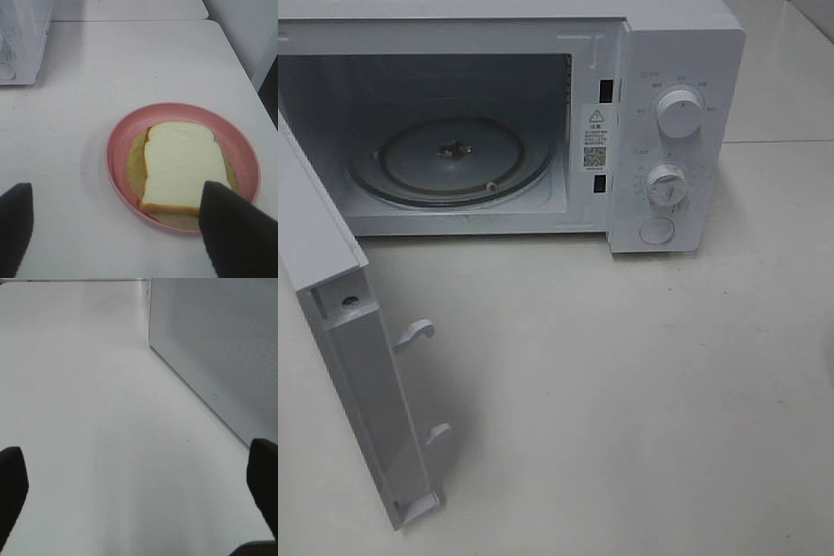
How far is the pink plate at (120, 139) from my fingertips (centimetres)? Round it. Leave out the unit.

31

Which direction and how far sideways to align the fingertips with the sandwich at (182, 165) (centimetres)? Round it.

right by 9

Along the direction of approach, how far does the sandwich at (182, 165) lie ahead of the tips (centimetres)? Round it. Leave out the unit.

22

